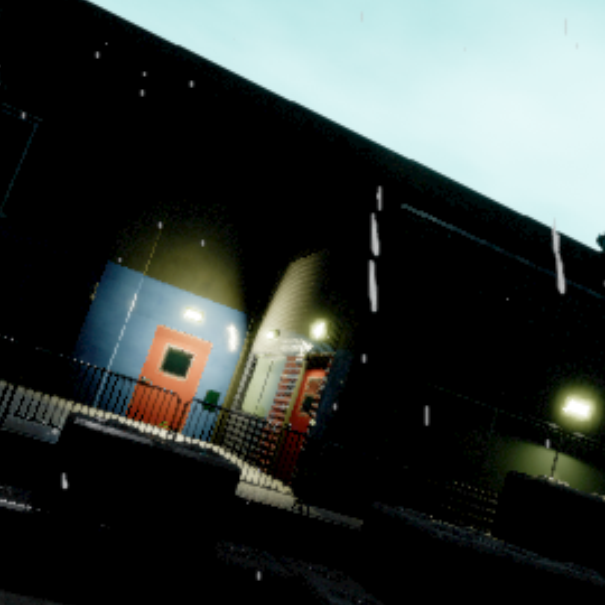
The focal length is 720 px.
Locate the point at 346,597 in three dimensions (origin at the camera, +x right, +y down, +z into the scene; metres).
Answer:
(0.52, 3.30, 7.88)

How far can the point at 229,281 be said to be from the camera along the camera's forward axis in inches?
759

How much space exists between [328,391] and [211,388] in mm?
7545

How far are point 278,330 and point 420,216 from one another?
19.9 ft

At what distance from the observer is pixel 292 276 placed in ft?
58.7

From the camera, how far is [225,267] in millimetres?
19267

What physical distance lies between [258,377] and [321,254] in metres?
3.72

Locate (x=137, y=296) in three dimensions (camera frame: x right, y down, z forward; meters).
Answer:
(-4.10, -0.10, 18.54)

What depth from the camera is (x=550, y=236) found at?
2168 centimetres

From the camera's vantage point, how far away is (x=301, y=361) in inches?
577

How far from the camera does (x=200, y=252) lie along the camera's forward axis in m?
19.1

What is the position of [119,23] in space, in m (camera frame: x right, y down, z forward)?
(-4.41, -6.82, 18.18)

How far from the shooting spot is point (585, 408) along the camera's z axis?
12749mm

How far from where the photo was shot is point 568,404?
12697mm

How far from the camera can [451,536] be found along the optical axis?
7928 millimetres
